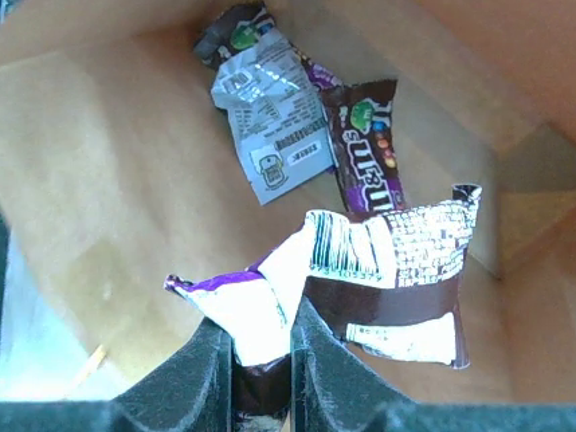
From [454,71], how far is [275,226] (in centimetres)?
16.8

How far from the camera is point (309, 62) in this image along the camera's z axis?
0.403 m

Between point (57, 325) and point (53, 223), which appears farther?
point (57, 325)

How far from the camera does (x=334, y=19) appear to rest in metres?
0.399

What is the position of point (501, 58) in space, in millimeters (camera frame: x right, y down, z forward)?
(137, -101, 349)

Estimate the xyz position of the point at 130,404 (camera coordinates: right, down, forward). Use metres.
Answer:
(-0.023, 0.027, 0.074)

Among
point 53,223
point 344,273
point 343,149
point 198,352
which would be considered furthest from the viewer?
point 343,149

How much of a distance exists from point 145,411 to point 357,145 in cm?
33.3

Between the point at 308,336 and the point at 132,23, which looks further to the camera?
the point at 132,23

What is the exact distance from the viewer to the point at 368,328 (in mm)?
147

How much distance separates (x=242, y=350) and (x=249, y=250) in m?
0.214

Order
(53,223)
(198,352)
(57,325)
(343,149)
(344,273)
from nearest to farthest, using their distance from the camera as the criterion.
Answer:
(198,352), (344,273), (53,223), (57,325), (343,149)

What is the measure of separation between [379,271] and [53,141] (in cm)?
15.6

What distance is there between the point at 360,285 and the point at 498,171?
0.969ft

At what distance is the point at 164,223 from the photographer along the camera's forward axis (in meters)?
0.270

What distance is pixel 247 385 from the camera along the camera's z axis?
0.109 metres

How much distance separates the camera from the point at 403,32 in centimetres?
38.5

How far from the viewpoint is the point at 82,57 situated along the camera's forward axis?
26.1 cm

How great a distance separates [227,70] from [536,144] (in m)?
0.222

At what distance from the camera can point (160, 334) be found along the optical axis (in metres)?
0.230

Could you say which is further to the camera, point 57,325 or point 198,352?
point 57,325

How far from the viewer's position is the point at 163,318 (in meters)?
0.235

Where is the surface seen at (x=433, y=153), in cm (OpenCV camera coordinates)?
(11.1, -4.7, 41.3)
